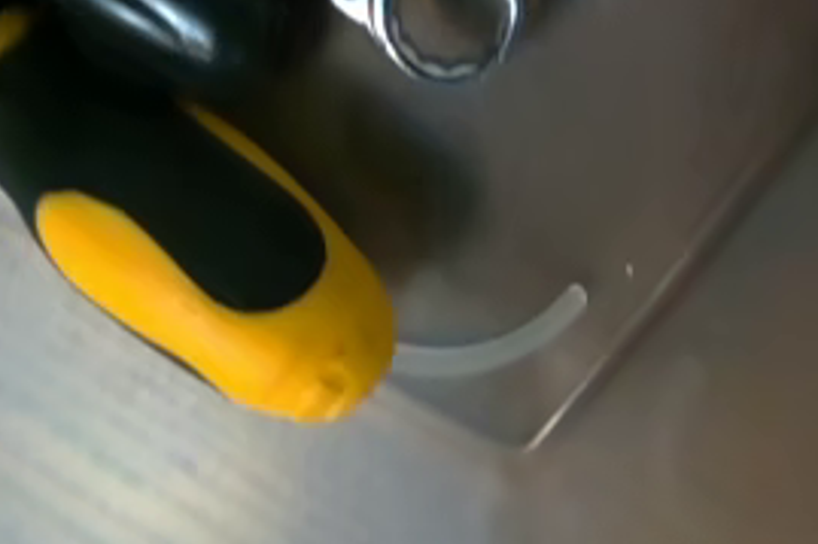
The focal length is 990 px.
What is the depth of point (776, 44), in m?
0.133
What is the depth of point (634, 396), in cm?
16.0
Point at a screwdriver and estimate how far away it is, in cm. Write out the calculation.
Position in the image: (180, 229)
Endpoints: (99, 306), (232, 129)
Size in pixels = √((232 - 99)² + (306 - 129)²) = 221 px
True size ≈ 3.0 cm
Distance from the camera = focal length · true size / size in pixels = 990 · 3.0 / 221 = 13.4 cm
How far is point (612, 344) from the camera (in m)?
0.156
